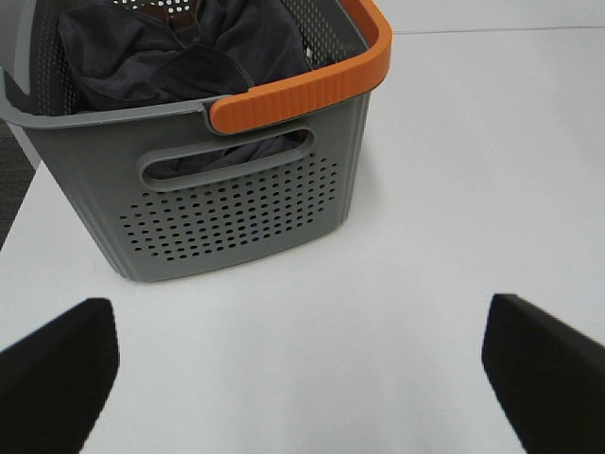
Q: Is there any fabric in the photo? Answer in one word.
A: Yes
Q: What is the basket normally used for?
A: It is normally used for holding and carrying things such as laundry.
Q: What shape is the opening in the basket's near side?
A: It is a long, narrow slot with rounded ends.
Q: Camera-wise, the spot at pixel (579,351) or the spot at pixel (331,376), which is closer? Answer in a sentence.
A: It looks like the spot at pixel (579,351) is nearer.
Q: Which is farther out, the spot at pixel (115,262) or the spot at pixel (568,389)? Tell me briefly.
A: The spot at pixel (115,262), by depth.
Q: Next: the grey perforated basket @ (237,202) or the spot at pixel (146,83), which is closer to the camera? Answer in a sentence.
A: Pretty sure it's the grey perforated basket @ (237,202).
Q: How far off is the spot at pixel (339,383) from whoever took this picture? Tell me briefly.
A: Roughly 14.0 in.
